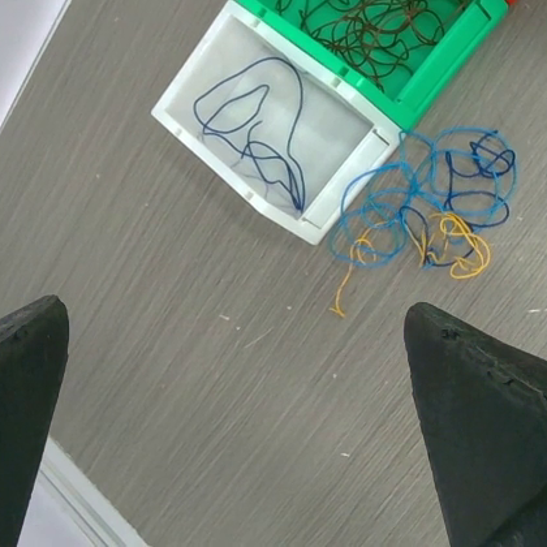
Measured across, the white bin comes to 11.9 cm.
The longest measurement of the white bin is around 17.4 cm.
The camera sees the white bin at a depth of 50.8 cm.
